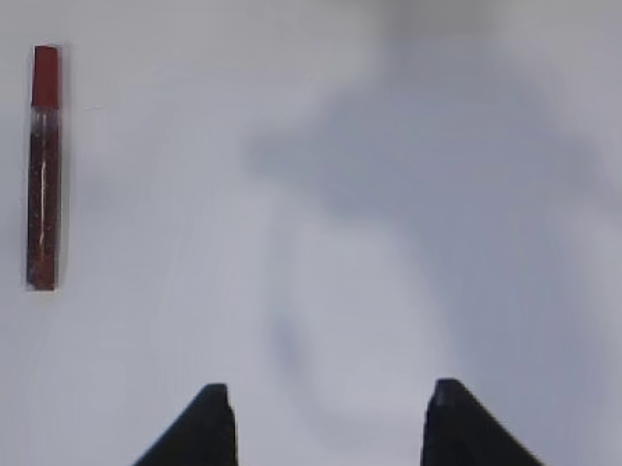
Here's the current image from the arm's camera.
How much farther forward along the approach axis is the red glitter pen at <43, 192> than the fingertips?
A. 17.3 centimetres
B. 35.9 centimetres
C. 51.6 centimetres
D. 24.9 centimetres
D. 24.9 centimetres
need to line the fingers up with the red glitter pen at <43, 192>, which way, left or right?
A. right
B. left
B. left
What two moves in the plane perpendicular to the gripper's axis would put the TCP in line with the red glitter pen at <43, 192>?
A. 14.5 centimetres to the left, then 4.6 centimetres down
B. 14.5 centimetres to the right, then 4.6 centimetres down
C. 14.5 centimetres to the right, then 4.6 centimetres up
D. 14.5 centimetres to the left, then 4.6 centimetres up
A. 14.5 centimetres to the left, then 4.6 centimetres down
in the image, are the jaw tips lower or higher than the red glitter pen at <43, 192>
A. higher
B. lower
B. lower
